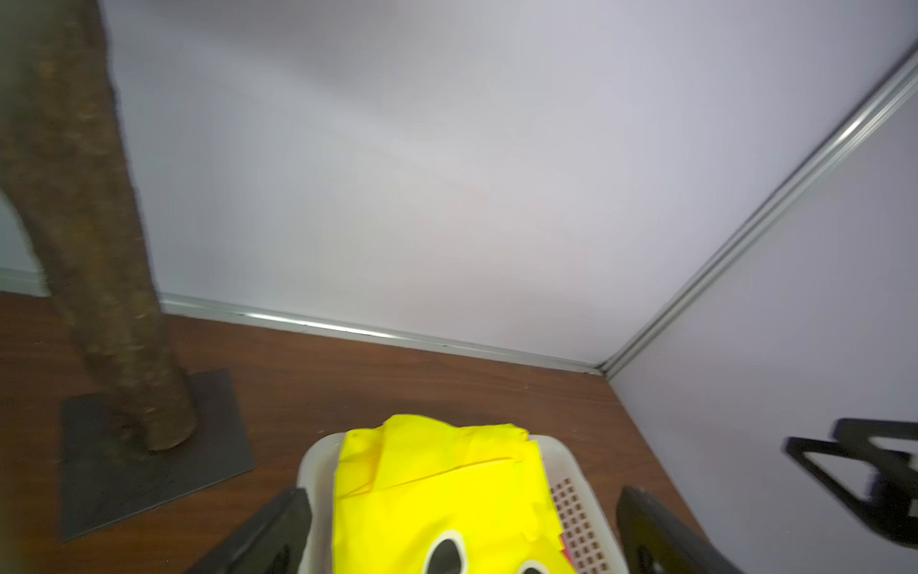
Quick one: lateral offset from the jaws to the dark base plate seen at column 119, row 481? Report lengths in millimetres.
322 millimetres to the left
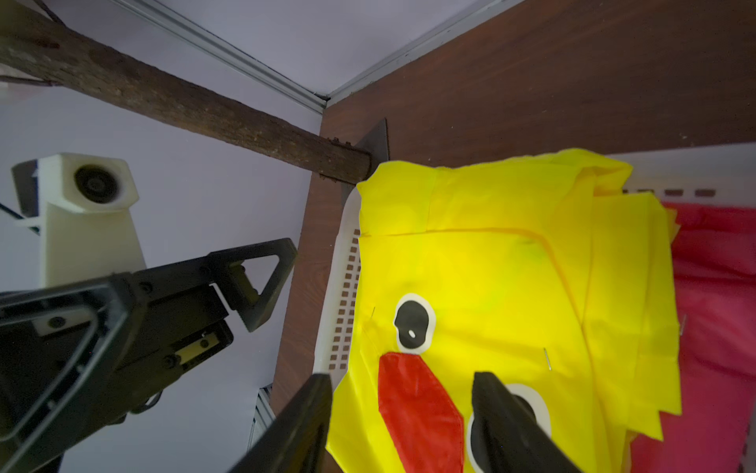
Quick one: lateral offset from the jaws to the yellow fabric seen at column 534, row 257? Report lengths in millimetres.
77 millimetres to the right
